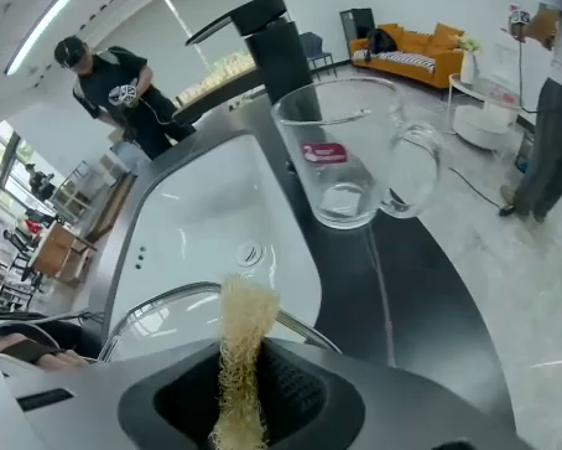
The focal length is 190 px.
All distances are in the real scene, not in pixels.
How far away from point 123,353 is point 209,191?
1.195 feet

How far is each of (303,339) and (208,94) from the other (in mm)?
228

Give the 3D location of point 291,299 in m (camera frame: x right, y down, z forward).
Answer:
(0.009, 0.058, 0.141)

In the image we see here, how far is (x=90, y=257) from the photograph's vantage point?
6.398 feet

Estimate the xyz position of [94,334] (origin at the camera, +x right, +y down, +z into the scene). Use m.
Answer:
(-0.287, 0.166, 0.173)

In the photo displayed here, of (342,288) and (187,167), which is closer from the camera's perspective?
(342,288)

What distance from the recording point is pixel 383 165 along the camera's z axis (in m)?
0.11

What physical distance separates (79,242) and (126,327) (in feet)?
11.15

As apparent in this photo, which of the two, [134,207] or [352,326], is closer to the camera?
[352,326]

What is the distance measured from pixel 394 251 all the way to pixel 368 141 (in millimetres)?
88

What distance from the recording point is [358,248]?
0.15 m

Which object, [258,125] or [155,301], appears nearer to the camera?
[155,301]

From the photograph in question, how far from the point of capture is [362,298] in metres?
0.13

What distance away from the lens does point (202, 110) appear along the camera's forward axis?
0.563 ft

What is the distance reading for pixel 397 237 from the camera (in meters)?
0.15

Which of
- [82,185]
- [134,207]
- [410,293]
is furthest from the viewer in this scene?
[82,185]

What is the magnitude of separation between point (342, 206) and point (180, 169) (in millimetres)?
415

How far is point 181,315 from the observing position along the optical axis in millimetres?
152

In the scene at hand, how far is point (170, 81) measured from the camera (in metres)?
2.52

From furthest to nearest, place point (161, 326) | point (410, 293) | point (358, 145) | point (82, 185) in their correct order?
point (82, 185)
point (161, 326)
point (410, 293)
point (358, 145)

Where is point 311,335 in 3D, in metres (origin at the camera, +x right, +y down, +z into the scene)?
(0.022, 0.071, 0.110)

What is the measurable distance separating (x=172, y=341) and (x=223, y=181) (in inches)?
13.93

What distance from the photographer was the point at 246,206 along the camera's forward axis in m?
0.42
